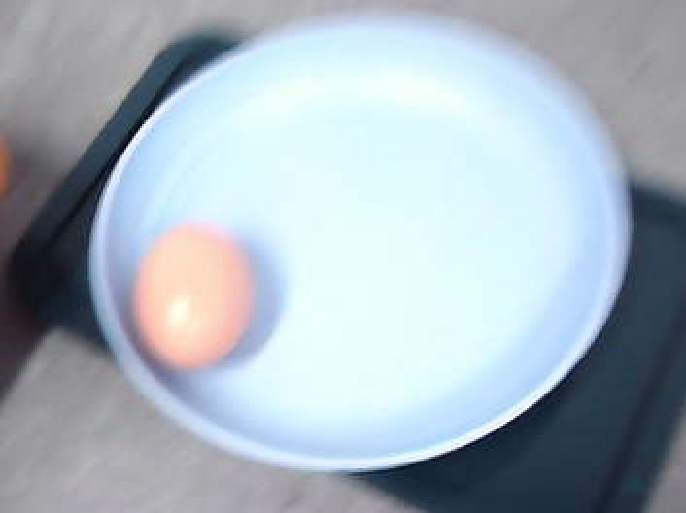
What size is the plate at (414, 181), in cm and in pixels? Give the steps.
Real span ≈ 19.9 cm
Edges: (90, 242), (626, 242)
Span in pixels = 626 - 90 = 536 px
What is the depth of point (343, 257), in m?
0.35
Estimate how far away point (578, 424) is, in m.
0.32
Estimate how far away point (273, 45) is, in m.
0.38
